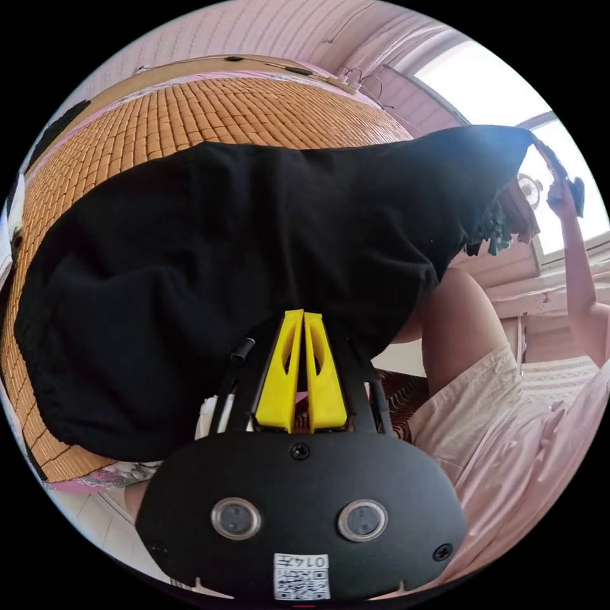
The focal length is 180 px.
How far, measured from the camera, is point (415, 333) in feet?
1.45

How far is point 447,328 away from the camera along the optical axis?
0.29 meters

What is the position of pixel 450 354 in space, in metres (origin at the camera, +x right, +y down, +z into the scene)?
(0.258, 0.078, 0.257)

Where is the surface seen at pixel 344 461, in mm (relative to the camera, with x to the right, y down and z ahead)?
(11, 45, 42)

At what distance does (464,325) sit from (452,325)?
0.99 inches

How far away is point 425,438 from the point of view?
196 mm

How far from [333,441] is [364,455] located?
11 millimetres

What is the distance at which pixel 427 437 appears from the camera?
0.19m

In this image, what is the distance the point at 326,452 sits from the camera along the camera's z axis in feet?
0.15

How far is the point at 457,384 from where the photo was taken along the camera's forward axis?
0.685 feet

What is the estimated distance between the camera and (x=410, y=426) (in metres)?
0.23

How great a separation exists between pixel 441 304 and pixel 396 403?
8.95 inches

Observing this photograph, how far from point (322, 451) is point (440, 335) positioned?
14.26 inches

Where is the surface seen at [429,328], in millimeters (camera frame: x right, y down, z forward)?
(264, 36, 336)

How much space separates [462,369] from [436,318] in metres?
0.13

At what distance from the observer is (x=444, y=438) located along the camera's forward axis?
0.17 meters

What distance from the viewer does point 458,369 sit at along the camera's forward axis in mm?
233
